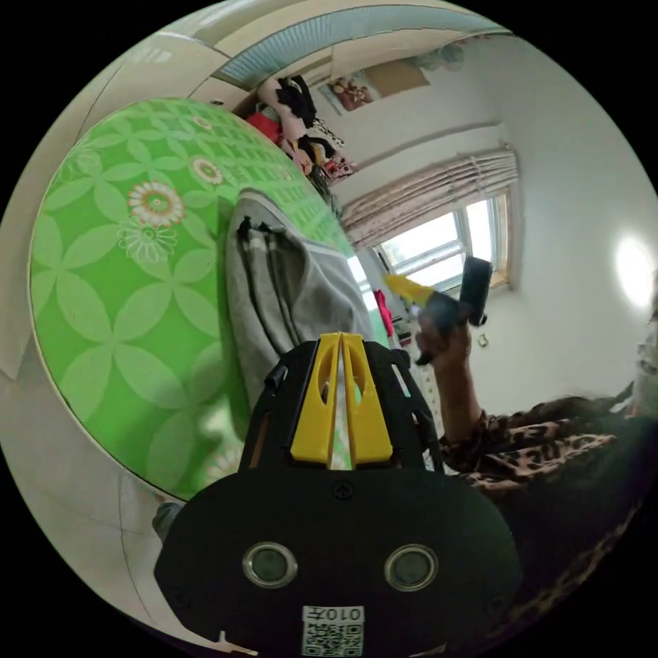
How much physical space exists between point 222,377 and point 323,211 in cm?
96.7

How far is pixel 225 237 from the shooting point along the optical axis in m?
0.27

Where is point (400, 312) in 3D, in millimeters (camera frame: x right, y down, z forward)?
(1361, -318, 3632)

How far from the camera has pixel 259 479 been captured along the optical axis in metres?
0.05

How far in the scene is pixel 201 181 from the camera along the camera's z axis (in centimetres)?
24.7

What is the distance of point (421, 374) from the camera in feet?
10.73

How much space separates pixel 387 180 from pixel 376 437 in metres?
2.87

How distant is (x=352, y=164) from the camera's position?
197.6 cm

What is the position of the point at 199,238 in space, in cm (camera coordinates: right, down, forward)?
(-17.6, -12.3, 22.2)

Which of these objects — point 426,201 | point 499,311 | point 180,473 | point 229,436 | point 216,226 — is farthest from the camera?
point 499,311

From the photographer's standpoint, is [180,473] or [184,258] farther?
[184,258]

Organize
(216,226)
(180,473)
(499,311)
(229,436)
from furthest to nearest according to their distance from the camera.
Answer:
1. (499,311)
2. (216,226)
3. (229,436)
4. (180,473)

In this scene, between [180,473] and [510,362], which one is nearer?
[180,473]

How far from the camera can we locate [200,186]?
242 millimetres

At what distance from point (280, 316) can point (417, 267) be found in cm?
380.2

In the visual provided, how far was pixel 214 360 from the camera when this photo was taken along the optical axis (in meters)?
0.19

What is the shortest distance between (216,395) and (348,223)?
2603mm

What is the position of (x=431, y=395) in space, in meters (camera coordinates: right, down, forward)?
(1.729, 1.110, 2.952)

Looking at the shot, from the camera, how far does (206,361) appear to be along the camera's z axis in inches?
7.23

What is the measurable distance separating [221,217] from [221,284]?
136 mm

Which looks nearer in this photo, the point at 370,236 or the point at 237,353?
the point at 237,353

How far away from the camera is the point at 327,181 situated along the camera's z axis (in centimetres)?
209.3

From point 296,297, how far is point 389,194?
99.25 inches
